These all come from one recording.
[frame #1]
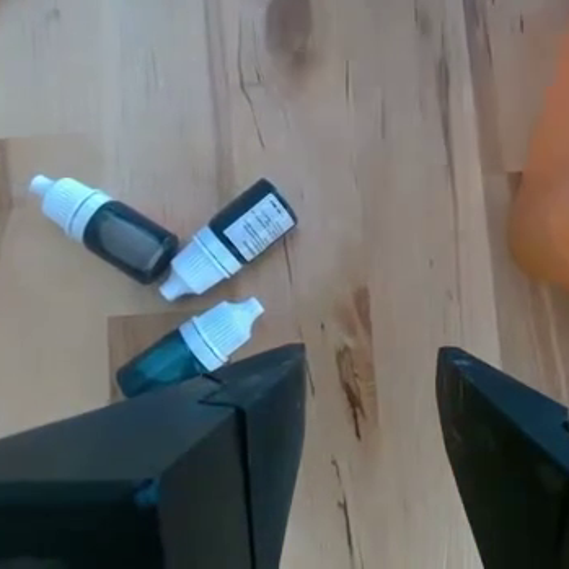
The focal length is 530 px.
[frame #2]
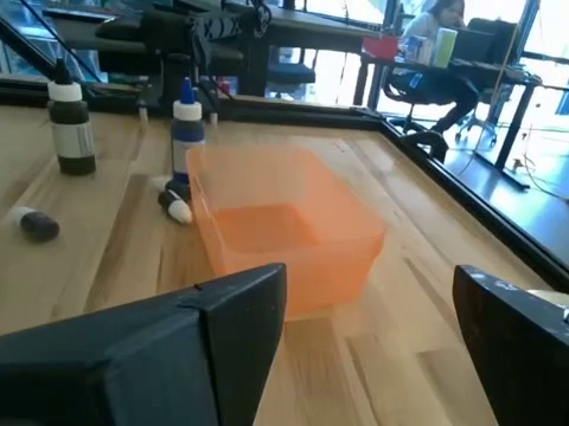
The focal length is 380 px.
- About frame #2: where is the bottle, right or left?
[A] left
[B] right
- [A]
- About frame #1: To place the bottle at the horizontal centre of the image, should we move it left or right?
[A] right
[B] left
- [A]
